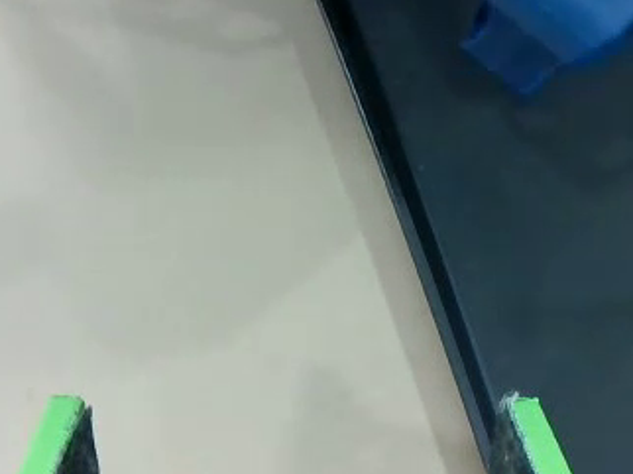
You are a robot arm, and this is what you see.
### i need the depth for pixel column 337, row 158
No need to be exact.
About 28 centimeters.

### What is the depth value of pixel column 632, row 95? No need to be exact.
About 29 centimeters.

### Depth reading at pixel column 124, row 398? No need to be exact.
About 27 centimeters.

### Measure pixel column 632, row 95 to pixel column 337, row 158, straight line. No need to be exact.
About 14 centimeters.

